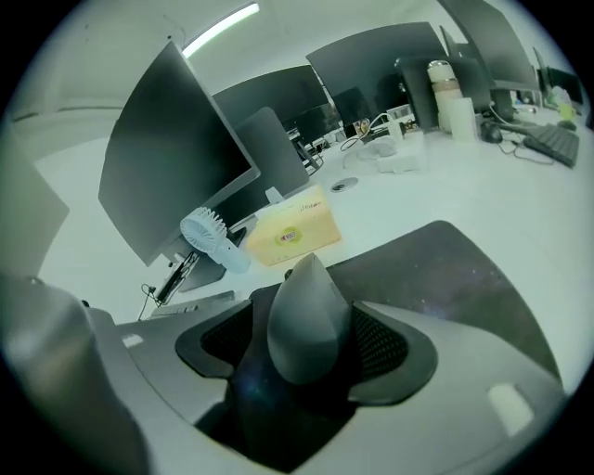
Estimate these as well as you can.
Roughly how far is the small pale fan at <208, 237> from the surface at <370, 246> in the actual scene? Use mm. Leave out the unit.
215

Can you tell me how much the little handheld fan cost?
I can't tell what the fan cost from this view.

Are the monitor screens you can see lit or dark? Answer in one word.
Dark

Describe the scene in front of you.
I'm looking at a white office desk with several monitors on it. A yellow box and a small pale fan are near me, beside a dark mat with a starry pattern. Further back there are cables, a bottle, a keyboard and other desk items.

How far apart are the surface at <299, 363> and the yellow box at <291, 233> in real space, point to point? Use mm. Leave out the unit.
129

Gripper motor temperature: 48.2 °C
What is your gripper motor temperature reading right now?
48.2 °C

